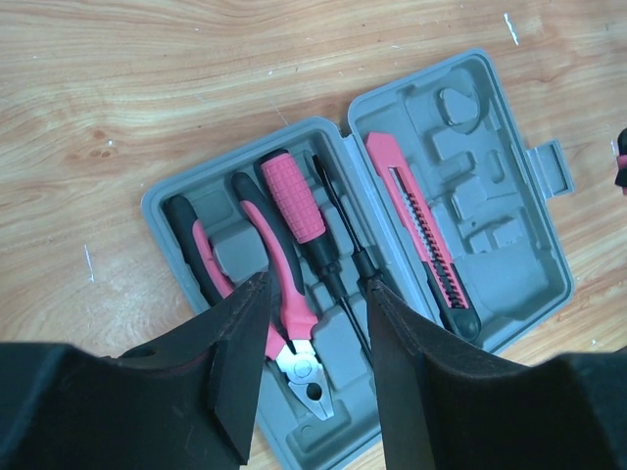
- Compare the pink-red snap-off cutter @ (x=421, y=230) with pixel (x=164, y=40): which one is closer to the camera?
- pixel (x=164, y=40)
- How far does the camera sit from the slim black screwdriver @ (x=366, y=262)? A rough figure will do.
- about 25 centimetres
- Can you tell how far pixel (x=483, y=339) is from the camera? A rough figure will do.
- about 27 centimetres
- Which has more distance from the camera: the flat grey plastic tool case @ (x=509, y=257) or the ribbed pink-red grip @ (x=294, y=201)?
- the flat grey plastic tool case
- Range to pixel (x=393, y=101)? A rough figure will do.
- about 25 centimetres
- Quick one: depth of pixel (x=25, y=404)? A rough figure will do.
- about 3 centimetres
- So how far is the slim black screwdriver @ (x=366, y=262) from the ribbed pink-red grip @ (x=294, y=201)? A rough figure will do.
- about 6 centimetres
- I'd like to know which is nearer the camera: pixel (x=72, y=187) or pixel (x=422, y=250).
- pixel (x=72, y=187)
